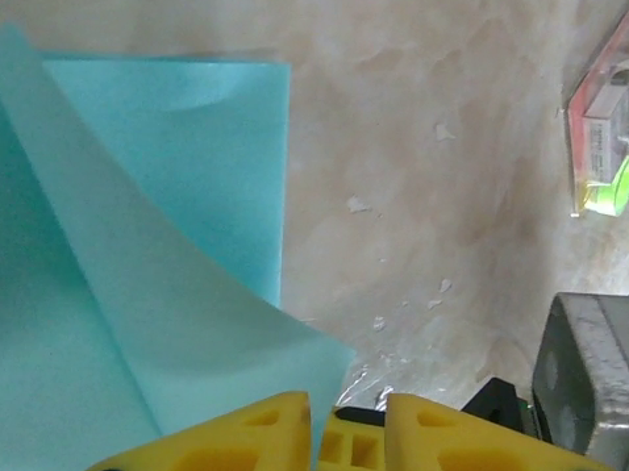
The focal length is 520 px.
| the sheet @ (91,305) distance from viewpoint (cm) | 11.7 |
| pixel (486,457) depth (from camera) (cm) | 7.1 |
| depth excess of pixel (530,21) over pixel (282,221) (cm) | 7.4 |
